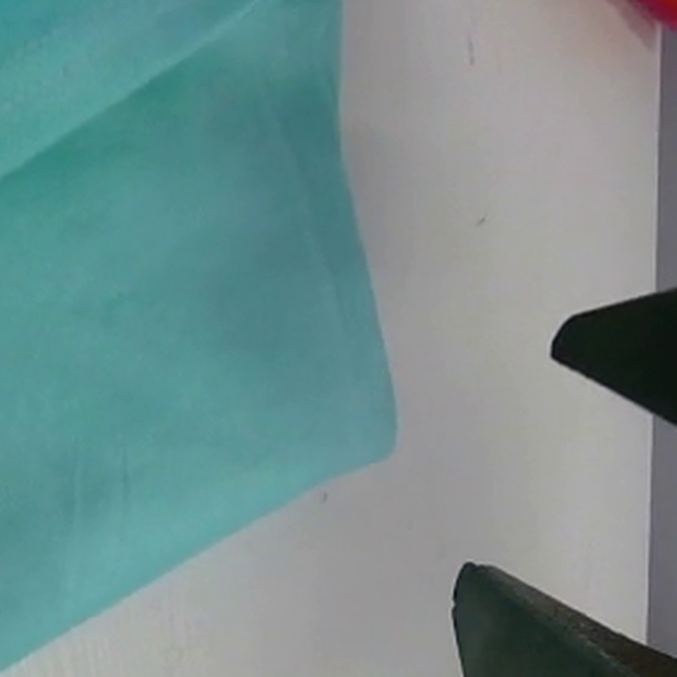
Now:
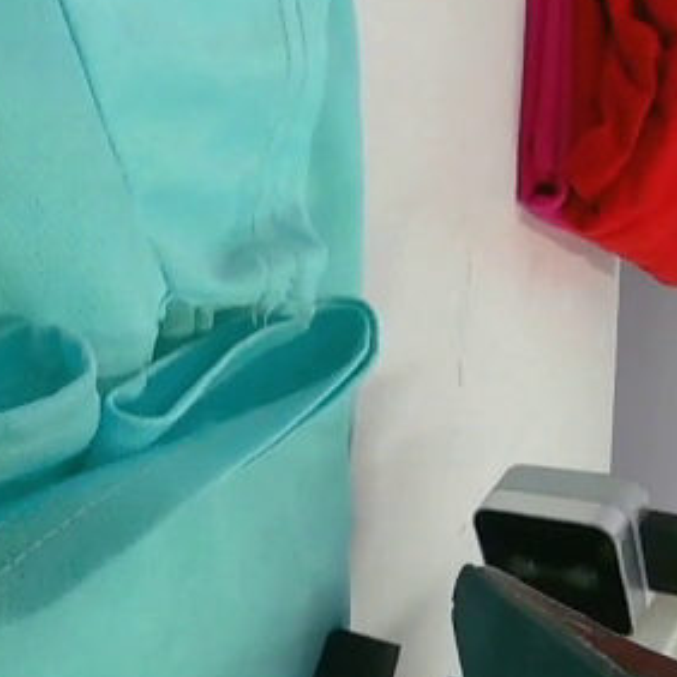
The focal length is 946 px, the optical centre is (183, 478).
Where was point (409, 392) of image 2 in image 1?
[408, 31]
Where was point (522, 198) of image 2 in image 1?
out of view
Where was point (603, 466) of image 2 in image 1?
[646, 254]
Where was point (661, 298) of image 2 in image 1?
out of view
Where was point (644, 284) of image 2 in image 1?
out of view
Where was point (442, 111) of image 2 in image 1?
out of view
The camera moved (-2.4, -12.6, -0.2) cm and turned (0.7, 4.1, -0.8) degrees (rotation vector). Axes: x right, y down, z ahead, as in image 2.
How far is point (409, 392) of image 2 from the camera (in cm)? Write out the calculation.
In image 1: (408, 31)
Lens distortion: small
With the camera's turn undone = (408, 31) rotated by (-0.7, -4.1, 0.8) degrees = (342, 54)
Disparity in y = 54 − 392 = -338 px
Pixels from centre = 54 − 478 = -424 px
Depth = (focal length × move down − pixels from centre × move ahead) ÷ disparity = (946 × (-12.6) − (-424) × (-0.2)) ÷ (-338) = (-11919.6 − 84.8) ÷ (-338) = -12004.4 ÷ (-338) = 35.5 cm
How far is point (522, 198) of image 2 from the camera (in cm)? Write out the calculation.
In image 1: out of view, so can't triangulate
Estimated depth ≈ 42.9 cm
